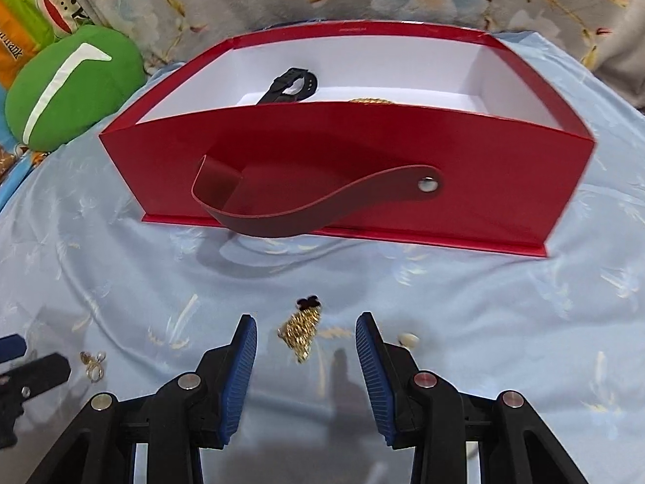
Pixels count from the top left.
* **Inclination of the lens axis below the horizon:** 50 degrees
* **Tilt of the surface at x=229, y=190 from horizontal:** 77 degrees
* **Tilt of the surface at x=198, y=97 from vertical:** 2 degrees
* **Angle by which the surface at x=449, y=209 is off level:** 88 degrees
